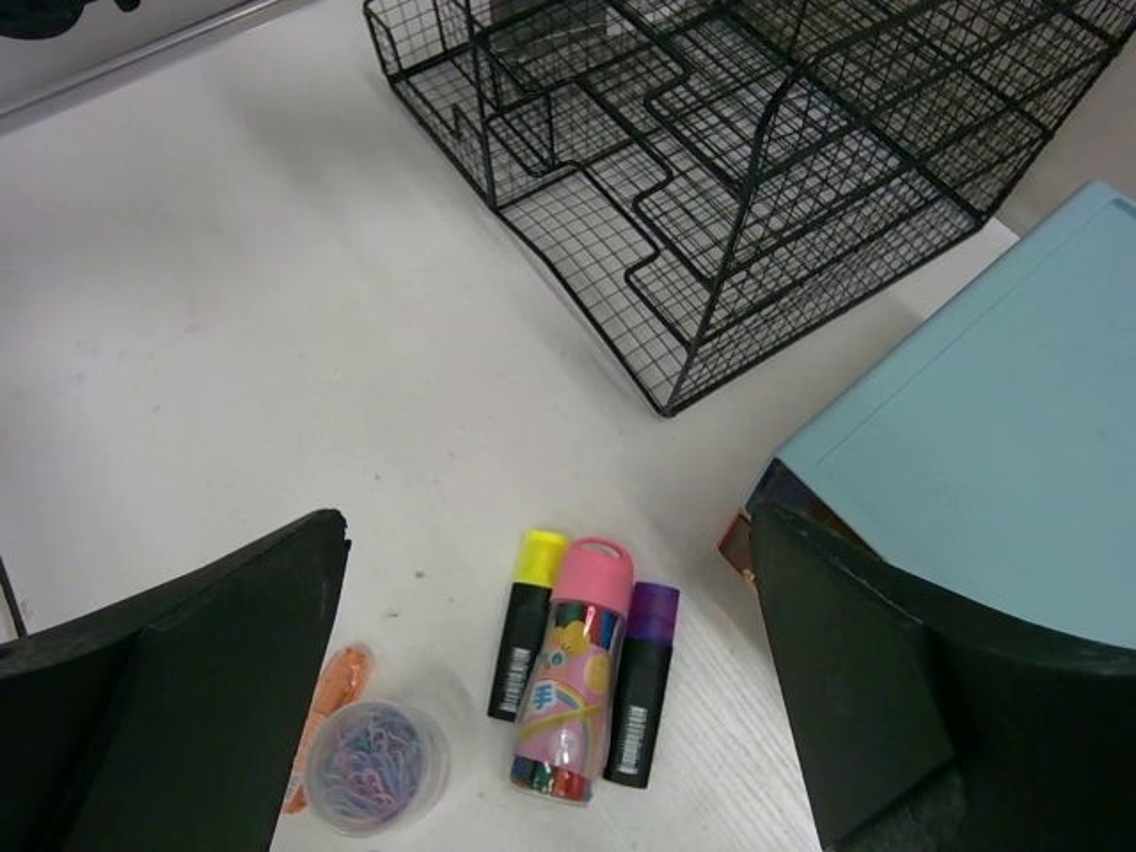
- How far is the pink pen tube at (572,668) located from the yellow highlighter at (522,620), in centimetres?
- 4.9 centimetres
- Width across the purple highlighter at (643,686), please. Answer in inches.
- 1.0 inches
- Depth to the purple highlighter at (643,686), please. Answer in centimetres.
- 36.9 centimetres
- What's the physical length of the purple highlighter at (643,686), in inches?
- 4.1 inches
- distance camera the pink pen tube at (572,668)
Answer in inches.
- 13.8 inches
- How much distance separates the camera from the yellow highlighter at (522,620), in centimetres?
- 38.8 centimetres
